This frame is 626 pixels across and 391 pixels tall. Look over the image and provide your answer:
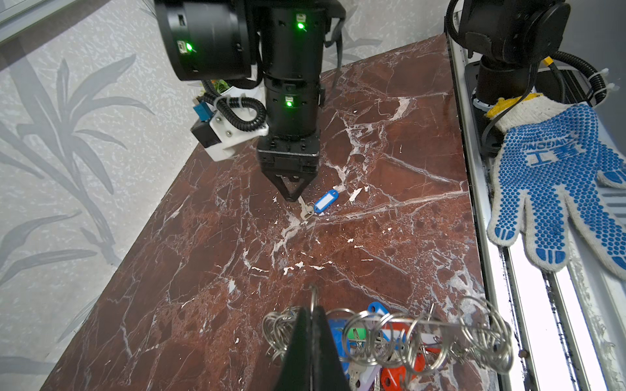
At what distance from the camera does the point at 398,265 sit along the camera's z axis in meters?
0.270

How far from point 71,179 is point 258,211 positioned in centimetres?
44.4

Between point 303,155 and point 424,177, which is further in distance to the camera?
point 424,177

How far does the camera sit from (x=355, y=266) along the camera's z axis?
29.1cm

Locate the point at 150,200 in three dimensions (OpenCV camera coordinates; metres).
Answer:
(-0.455, 0.017, 0.618)

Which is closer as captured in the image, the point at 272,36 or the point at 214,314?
the point at 272,36

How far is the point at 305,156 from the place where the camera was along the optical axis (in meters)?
0.226

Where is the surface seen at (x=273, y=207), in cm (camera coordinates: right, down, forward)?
(-7.3, 2.2, 41.5)

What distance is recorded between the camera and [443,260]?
0.253 metres

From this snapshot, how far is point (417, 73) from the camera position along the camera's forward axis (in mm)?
450

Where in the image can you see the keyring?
(433, 326)

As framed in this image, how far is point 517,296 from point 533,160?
15.3cm

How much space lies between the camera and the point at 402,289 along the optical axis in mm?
255

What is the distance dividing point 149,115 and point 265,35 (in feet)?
2.069

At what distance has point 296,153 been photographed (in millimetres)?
225

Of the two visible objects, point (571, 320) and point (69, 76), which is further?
point (69, 76)

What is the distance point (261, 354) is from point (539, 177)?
1.259 ft

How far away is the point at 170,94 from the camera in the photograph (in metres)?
0.685

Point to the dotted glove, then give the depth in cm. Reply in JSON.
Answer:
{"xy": [555, 175], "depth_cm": 23.7}
